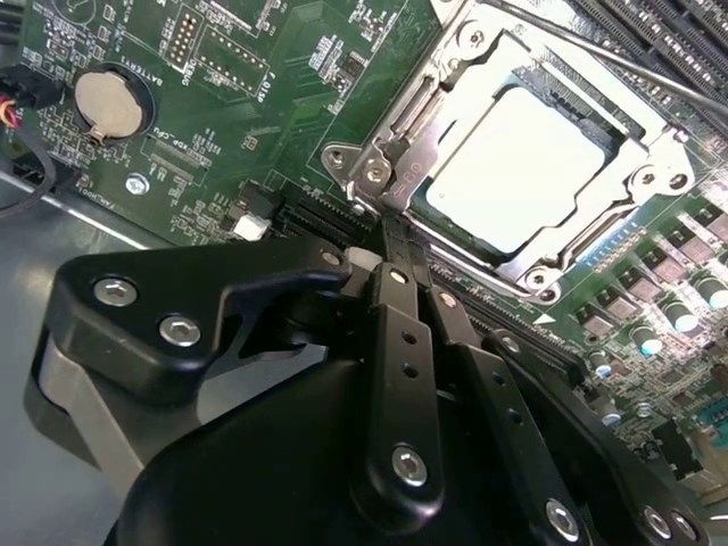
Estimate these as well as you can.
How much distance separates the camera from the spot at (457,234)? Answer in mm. 155 millimetres
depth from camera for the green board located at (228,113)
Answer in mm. 139 millimetres
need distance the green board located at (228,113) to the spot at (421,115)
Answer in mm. 59 millimetres
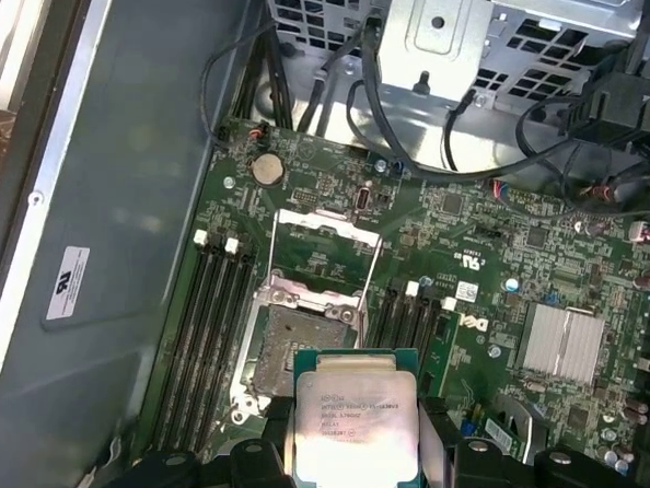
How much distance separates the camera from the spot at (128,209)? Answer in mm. 207 millimetres
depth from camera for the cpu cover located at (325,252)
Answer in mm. 284 millimetres
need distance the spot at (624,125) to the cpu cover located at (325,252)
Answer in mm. 176 millimetres
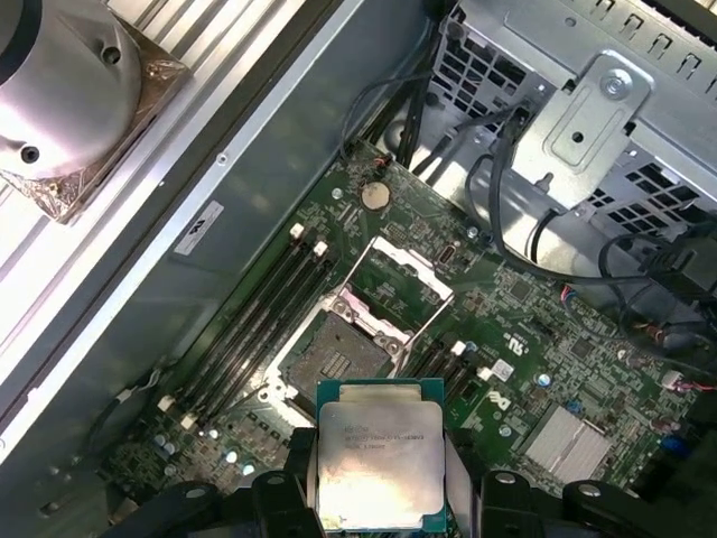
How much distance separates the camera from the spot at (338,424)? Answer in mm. 153 millimetres
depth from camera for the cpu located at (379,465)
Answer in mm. 152 millimetres
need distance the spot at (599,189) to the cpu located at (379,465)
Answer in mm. 251 millimetres
